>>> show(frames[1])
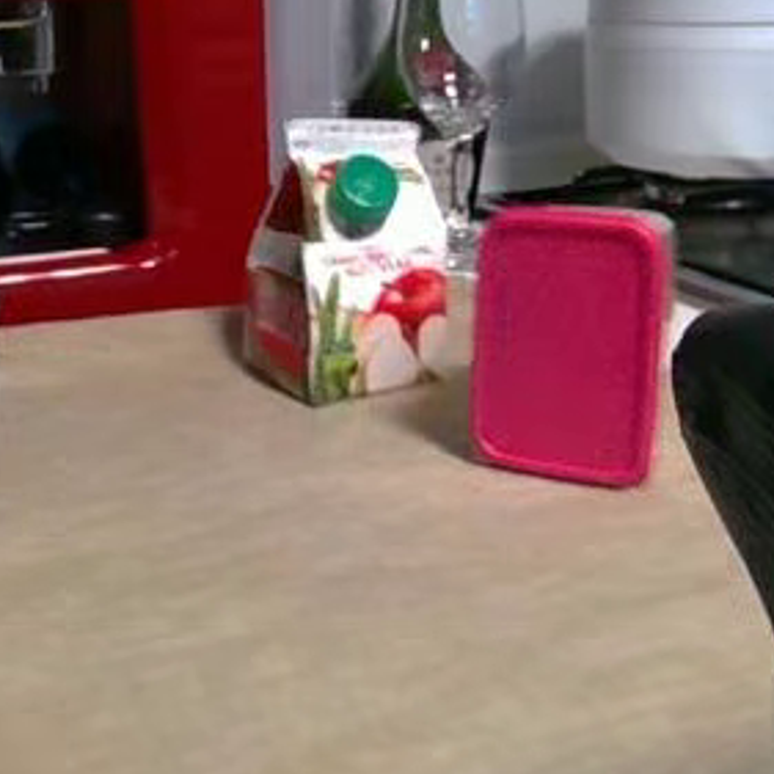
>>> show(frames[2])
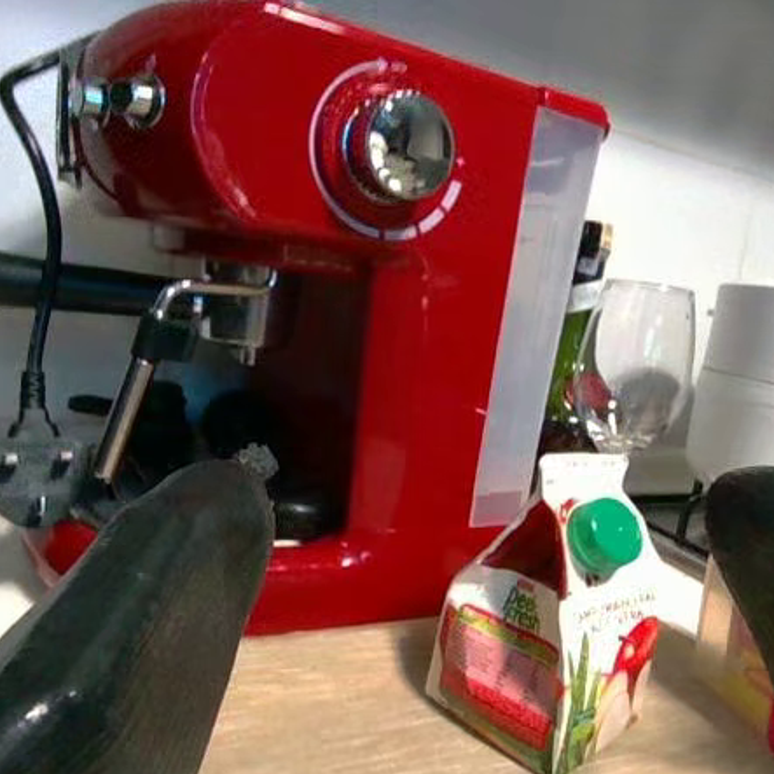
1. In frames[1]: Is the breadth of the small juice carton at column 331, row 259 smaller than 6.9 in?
Yes
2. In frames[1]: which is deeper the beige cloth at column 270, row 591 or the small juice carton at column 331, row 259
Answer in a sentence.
The small juice carton is deeper.
